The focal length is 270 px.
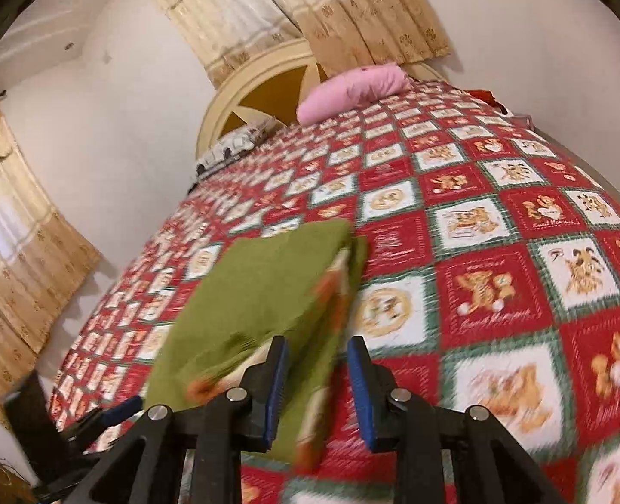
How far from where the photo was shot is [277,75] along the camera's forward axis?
135.6 centimetres

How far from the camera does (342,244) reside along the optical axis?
0.886 ft

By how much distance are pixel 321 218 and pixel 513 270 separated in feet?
0.837

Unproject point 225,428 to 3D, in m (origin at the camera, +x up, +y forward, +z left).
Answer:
(-0.047, 0.058, 0.024)

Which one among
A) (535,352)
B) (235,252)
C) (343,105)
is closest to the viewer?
(535,352)

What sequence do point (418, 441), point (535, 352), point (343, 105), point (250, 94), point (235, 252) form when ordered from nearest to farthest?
point (418, 441) → point (535, 352) → point (235, 252) → point (343, 105) → point (250, 94)

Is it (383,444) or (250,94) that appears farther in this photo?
(250,94)

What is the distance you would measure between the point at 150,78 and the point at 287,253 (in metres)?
2.213

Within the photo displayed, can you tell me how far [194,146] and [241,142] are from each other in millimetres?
651

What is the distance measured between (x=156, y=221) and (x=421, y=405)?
8.516ft

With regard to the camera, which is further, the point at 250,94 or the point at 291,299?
the point at 250,94

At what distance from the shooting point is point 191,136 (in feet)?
5.625

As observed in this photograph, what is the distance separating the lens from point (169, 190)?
1.995m

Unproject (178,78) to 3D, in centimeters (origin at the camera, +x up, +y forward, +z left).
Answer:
(131.8, 148.5, 97.2)

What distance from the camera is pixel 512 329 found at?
13.3 centimetres

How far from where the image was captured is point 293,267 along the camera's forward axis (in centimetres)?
27.8

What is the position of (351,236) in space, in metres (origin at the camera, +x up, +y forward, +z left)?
(0.017, 0.285, -0.045)

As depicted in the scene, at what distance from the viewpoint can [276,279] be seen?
0.275m

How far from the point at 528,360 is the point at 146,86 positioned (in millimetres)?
2466

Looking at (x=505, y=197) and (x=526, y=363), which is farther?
(x=505, y=197)

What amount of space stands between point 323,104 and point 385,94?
0.287 m

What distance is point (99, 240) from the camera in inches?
64.45

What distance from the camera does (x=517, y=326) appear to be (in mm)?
132
